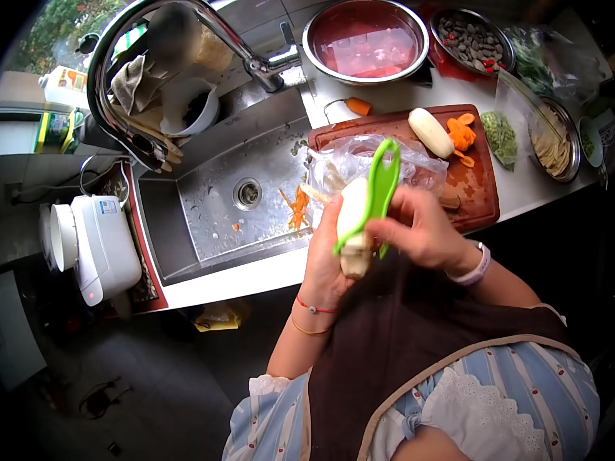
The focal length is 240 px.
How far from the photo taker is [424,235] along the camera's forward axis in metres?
0.20

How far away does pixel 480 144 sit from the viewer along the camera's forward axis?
1.285 feet

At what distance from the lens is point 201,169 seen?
78.6cm

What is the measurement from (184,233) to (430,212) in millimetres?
877

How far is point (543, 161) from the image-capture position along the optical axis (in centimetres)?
33.2

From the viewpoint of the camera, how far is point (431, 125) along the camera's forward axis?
377 mm

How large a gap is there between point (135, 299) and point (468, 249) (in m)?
1.01

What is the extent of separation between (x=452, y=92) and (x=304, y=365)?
0.63 m

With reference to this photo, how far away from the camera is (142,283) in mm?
687

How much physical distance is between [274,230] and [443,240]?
626 mm

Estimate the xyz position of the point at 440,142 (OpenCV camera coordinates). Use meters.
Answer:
(0.253, -0.172, 0.380)

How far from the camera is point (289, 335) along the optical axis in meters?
0.31

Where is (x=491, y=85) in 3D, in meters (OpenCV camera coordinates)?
(0.446, -0.367, 0.369)

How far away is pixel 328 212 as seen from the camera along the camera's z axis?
0.29 meters

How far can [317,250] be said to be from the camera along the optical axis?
0.28 m

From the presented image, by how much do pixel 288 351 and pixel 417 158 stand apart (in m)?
0.36

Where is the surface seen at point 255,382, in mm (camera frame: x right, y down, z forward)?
(-83, 225, 295)

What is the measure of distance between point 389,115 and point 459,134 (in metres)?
0.16
